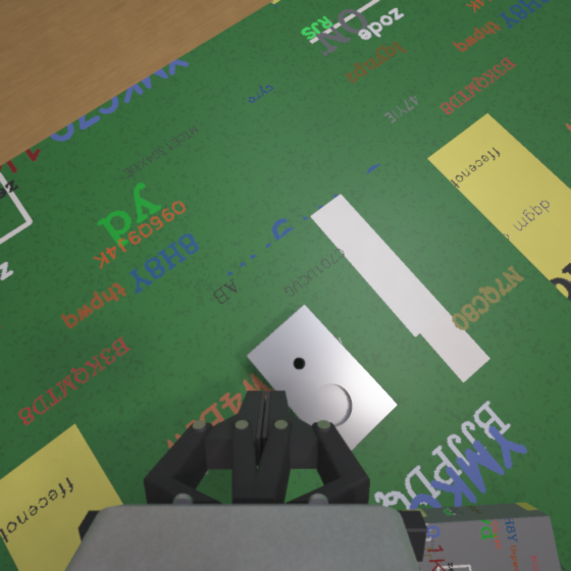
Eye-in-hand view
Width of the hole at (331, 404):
23 mm
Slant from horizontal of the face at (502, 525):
1°
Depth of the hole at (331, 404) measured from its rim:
5 mm
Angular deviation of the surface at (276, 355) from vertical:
90°
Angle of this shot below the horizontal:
76°
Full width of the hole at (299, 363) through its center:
7 mm
